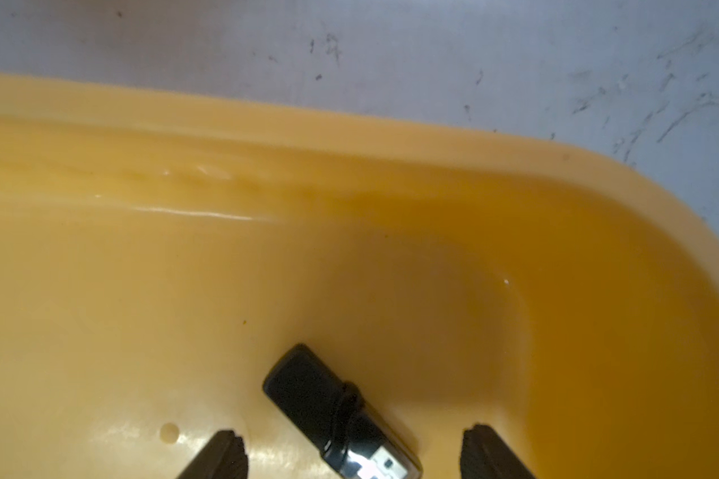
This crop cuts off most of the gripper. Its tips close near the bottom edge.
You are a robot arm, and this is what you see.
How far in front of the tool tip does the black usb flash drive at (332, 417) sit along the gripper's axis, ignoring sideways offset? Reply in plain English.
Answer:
About 15 mm.
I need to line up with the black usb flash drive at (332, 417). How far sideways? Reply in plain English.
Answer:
Maybe 6 mm to the left.
